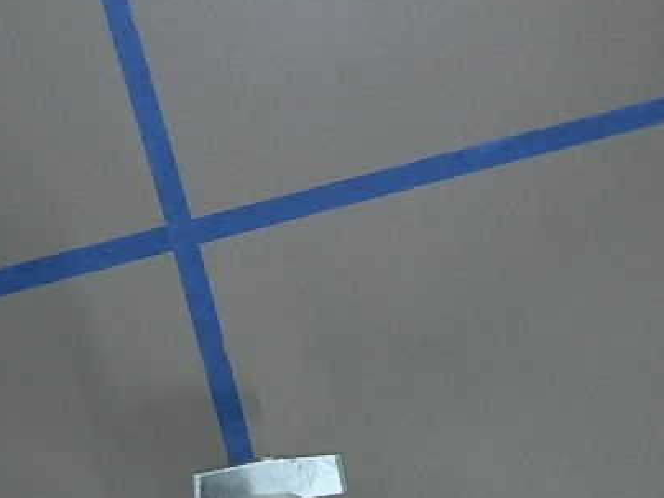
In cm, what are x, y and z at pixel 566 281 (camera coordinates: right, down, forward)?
(9.3, 1.3, 31.3)

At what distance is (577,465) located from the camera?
1.011 ft

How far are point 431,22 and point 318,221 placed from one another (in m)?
0.09

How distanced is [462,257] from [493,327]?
31 millimetres

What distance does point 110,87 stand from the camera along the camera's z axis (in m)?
0.28

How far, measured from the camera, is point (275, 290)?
0.954 feet

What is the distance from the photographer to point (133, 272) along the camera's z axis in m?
0.28

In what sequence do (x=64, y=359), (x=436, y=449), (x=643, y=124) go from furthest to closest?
(x=643, y=124) → (x=436, y=449) → (x=64, y=359)

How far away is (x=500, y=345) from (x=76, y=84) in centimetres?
19.3

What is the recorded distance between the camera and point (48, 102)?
280 millimetres

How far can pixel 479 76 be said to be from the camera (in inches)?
12.30

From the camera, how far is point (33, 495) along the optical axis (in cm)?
26.8

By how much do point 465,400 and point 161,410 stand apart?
0.12 meters

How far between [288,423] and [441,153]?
121 millimetres

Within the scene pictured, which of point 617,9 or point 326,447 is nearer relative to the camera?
point 326,447

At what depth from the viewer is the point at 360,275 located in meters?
0.30

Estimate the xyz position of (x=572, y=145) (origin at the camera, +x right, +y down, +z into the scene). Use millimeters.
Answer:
(96, -41, 317)

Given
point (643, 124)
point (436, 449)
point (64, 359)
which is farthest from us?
point (643, 124)

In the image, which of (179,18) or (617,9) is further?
(617,9)

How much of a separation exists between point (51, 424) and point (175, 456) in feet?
0.16

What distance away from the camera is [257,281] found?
290 mm

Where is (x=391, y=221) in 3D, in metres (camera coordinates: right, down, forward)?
(0.023, -0.011, 0.301)

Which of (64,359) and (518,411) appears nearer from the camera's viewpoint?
(64,359)
